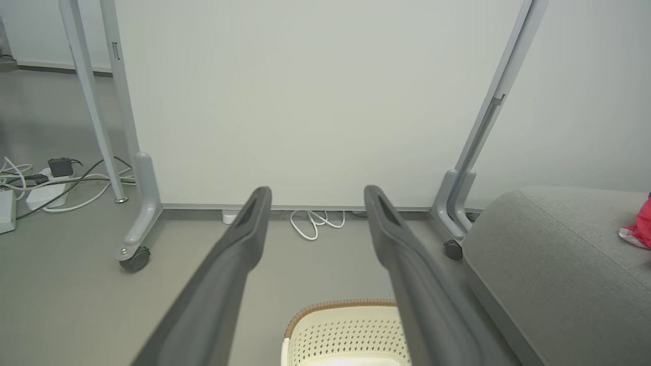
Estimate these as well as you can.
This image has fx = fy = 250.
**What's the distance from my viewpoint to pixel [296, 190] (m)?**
Approx. 0.795 m.

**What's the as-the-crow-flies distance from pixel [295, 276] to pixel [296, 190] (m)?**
Approx. 0.259 m.

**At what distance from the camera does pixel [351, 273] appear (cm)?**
Approx. 71.3 cm.

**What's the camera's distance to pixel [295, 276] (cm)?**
Approx. 67.8 cm.

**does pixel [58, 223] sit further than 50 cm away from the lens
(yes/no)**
Yes.

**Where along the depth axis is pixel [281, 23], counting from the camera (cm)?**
Approx. 56.3 cm.

